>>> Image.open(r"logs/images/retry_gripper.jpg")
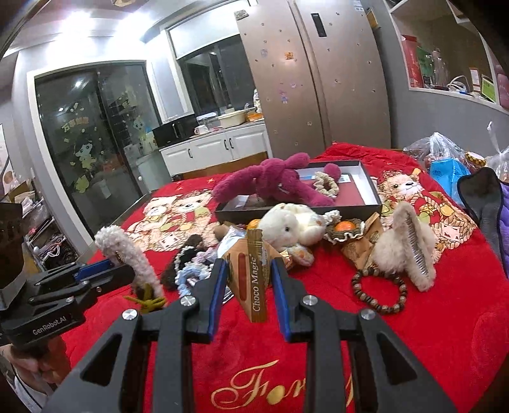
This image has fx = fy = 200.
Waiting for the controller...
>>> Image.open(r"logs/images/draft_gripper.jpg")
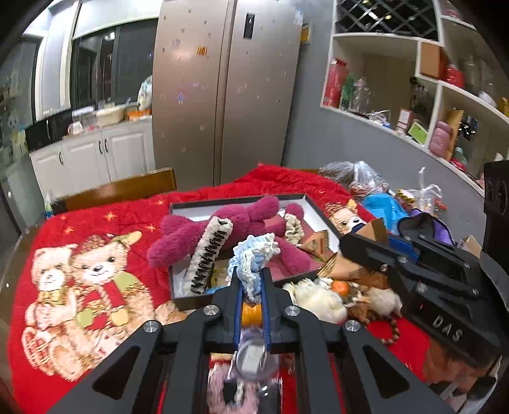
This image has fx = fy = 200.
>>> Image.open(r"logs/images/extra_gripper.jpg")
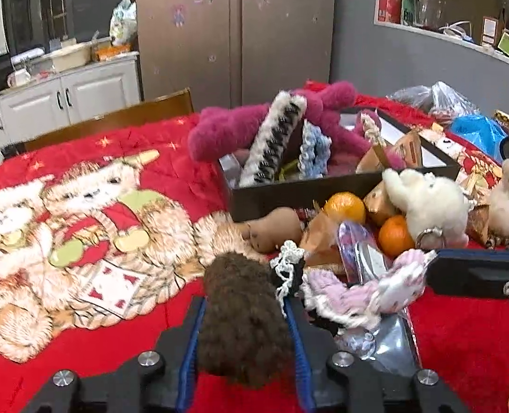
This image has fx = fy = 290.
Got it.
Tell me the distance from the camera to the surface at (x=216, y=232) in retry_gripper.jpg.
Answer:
36.4cm
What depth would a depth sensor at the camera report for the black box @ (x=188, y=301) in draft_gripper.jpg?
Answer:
22.9cm
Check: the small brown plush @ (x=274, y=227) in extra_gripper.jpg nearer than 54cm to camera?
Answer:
Yes
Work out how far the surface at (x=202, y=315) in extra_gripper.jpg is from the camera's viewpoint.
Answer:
9.9cm
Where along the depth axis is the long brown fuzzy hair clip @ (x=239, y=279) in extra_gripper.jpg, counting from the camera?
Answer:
11.6cm
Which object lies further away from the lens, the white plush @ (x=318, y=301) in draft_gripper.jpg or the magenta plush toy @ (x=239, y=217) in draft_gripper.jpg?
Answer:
The magenta plush toy
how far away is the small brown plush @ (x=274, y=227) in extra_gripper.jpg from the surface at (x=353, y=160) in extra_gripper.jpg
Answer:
17.7cm
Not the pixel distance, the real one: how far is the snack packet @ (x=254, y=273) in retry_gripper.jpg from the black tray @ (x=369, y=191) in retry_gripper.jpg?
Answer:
34.5cm
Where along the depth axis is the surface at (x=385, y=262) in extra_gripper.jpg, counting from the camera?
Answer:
20.0cm
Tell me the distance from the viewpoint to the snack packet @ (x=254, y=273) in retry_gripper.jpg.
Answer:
10.7cm
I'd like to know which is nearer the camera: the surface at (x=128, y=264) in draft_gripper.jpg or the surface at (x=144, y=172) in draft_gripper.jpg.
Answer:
The surface at (x=128, y=264) in draft_gripper.jpg
